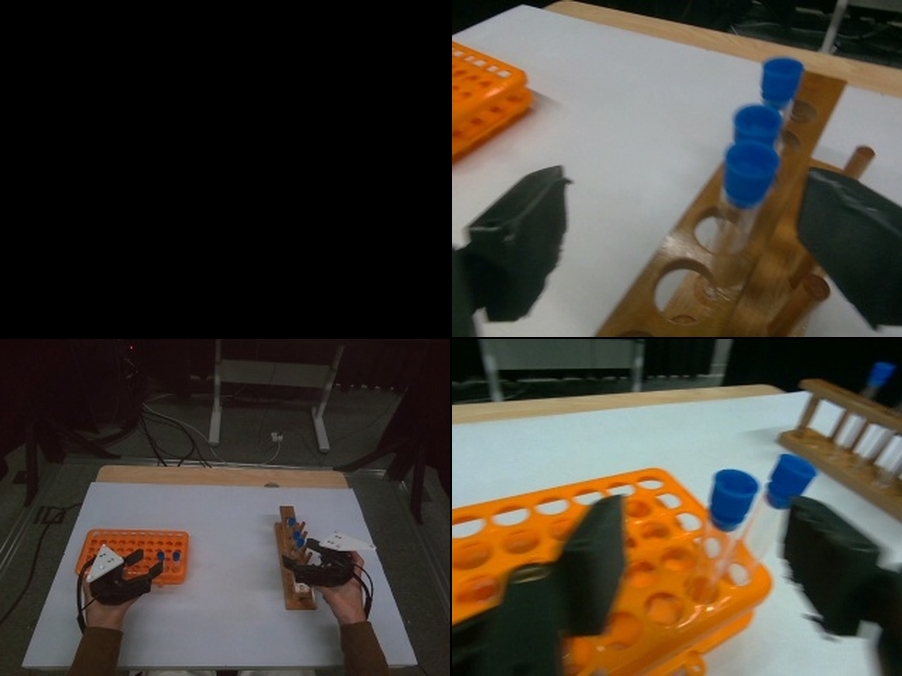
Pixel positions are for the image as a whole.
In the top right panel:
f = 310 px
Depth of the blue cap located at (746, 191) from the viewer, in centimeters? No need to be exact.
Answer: 10
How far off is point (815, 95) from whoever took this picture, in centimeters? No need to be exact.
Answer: 19
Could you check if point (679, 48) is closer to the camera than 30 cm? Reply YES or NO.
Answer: NO
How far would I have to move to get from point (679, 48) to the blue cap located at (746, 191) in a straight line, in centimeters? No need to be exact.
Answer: 36
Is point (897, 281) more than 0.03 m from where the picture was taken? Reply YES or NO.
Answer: YES
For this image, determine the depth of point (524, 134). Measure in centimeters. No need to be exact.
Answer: 30
